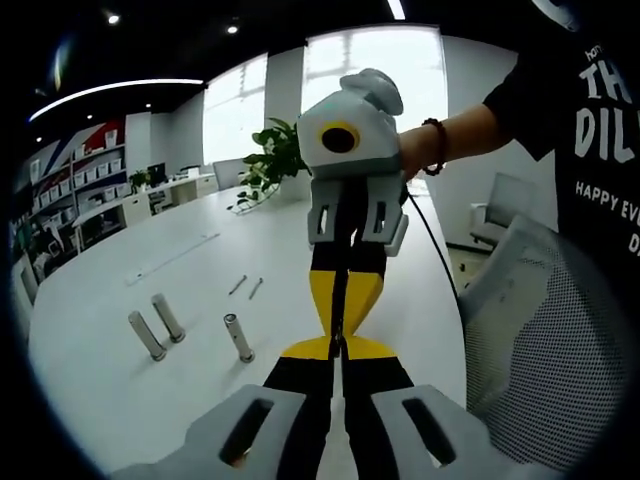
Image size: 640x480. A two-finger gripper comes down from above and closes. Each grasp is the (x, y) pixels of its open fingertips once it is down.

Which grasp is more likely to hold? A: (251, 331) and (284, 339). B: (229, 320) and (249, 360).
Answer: B

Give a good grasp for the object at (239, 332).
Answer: [[223, 344], [254, 333]]

